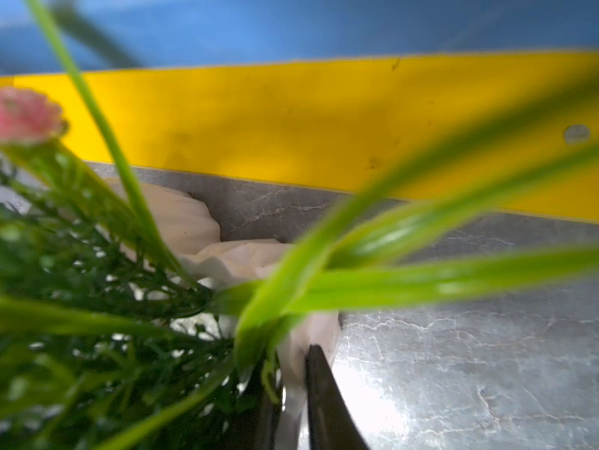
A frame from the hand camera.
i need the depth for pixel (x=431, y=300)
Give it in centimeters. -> Around 14.0 cm.
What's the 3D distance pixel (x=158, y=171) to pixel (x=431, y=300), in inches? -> Roughly 8.3 in.
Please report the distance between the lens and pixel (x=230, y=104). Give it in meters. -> 0.170 m.
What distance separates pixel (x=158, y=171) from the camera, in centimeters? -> 19.9 cm or so.
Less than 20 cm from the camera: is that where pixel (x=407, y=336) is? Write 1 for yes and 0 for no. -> 1
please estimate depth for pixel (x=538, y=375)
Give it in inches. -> About 5.2 in.
